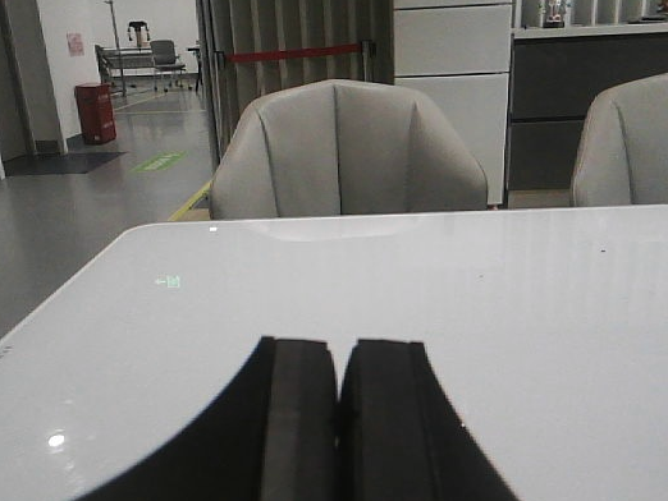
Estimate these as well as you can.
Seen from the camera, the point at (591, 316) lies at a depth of 0.571 meters.
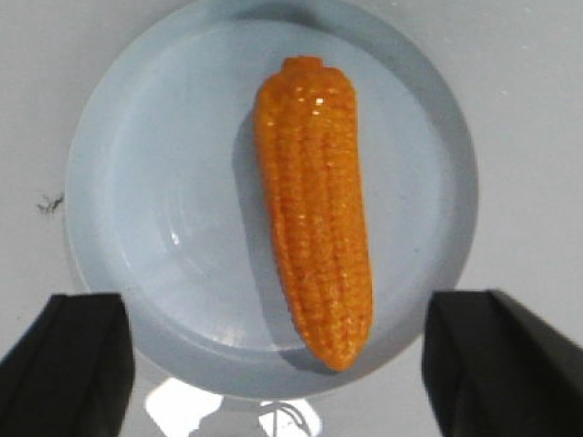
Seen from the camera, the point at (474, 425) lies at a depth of 0.091 meters.
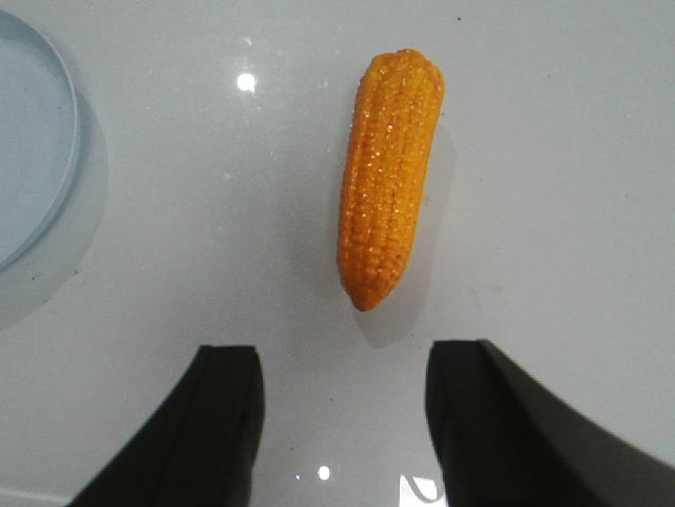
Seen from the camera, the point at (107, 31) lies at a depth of 0.331 meters.
